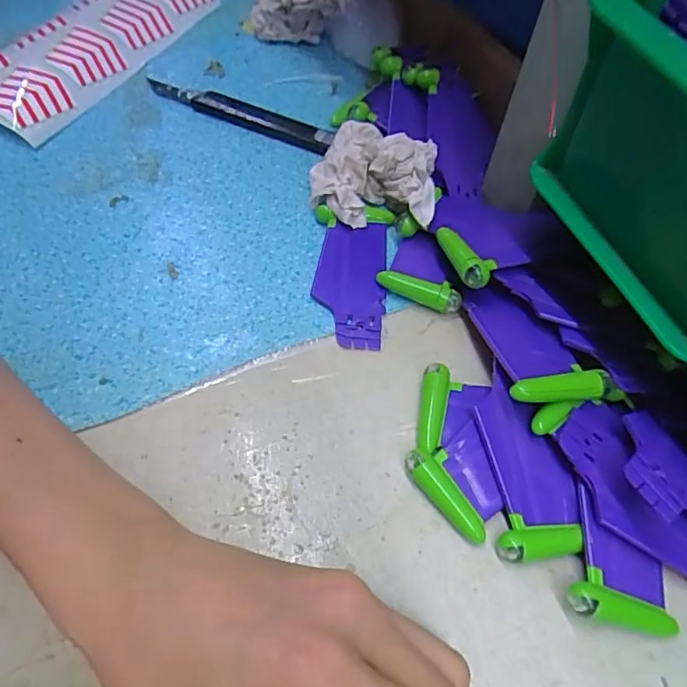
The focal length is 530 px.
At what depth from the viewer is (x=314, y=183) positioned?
0.997 feet

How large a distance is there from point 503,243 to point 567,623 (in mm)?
172

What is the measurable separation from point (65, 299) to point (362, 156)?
17.7 centimetres

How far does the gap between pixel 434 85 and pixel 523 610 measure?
0.945 feet

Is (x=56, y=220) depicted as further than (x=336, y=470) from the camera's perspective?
Yes

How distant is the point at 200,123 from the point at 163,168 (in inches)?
1.95

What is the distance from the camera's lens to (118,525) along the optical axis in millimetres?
182

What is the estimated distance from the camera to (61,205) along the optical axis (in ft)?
1.001

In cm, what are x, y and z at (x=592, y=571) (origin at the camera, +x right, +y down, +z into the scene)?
(9.5, 8.7, 20.4)

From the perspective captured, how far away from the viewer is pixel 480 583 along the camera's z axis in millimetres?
212

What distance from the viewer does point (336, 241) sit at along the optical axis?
0.300m

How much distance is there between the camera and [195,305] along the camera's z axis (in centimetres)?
27.5

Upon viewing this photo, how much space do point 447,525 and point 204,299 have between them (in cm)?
16.2

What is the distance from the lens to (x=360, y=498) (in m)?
0.228

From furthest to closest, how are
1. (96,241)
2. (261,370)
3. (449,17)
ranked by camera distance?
1. (449,17)
2. (96,241)
3. (261,370)

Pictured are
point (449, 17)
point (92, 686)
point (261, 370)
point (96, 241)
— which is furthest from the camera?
point (449, 17)

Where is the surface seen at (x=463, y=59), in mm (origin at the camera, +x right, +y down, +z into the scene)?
(78, -185, 346)

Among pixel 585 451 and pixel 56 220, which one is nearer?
pixel 585 451

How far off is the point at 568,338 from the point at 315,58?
11.42 inches

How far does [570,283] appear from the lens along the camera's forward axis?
260 mm

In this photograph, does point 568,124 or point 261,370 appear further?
point 261,370

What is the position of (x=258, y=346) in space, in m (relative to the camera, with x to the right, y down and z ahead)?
(-0.043, 0.001, 0.265)

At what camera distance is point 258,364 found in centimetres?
25.9
